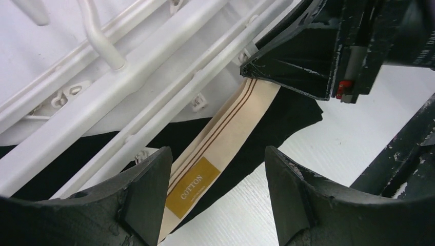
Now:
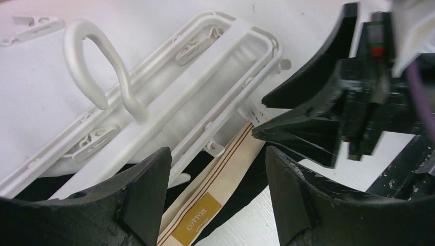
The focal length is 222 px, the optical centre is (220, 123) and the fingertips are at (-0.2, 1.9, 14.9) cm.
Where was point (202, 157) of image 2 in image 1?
[197, 121]
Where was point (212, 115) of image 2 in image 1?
[205, 59]
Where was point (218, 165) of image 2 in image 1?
[214, 130]
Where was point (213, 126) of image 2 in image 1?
[204, 71]
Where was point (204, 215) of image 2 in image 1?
[200, 183]
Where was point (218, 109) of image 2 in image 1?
[212, 52]
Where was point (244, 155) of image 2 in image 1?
[243, 123]
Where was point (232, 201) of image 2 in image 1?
[233, 166]
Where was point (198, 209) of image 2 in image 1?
[193, 176]
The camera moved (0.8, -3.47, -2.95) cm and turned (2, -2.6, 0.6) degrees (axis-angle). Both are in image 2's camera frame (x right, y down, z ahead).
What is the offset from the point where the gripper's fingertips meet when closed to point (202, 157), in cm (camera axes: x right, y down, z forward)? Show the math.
In image 1: (197, 121)
Lens distortion: small
Corrected for the turn = (197, 121) rotated by (-2, 2.6, -0.6) degrees = (207, 129)
Disparity in y = 129 − 157 = -28 px
Pixels from centre = 129 − 123 = 6 px
Depth = (focal length × move down − pixels from centre × move ahead) ÷ disparity = (222 × (-3.47) − 6 × (-2.95)) ÷ (-28) = (-770.34 − (-17.7)) ÷ (-28) = -752.64 ÷ (-28) = 26.9 cm
Right of the camera ≈ -2.3 cm
Down from the camera ≈ 4.0 cm
Offset = (right, down, depth) − fingertips = (-2.3, 4.0, 26.9) − (-0.2, 1.9, 14.9) = (-2.1, 2.1, 12.0) cm
If I closed now, would that point be between the fingertips? no
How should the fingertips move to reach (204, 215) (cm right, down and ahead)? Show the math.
In image 1: (200, 183)
Lens distortion: small
Corrected for the turn = (200, 183) rotated by (-2, 2.6, -0.6) degrees = (211, 191)
Disparity in y = 191 − 215 = -24 px
Pixels from centre = 191 − 123 = 68 px
Depth = (focal length × move down − pixels from centre × move ahead) ÷ disparity = (222 × (-3.47) − 68 × (-2.95)) ÷ (-24) = (-770.34 − (-200.6)) ÷ (-24) = -569.74 ÷ (-24) = 23.7 cm
Right of the camera = (x − centre x) × depth ÷ focal length = (204 − 220) × 23.7 ÷ 222 = -1.7 cm
Down from the camera = (y − centre y) × depth ÷ focal length = (215 − 123) × 23.7 ÷ 222 = 9.8 cm
Offset = (right, down, depth) − fingertips = (-1.7, 9.8, 23.7) − (-0.2, 1.9, 14.9) = (-1.5, 7.9, 8.8) cm
If I closed now, would that point be between the fingertips? no
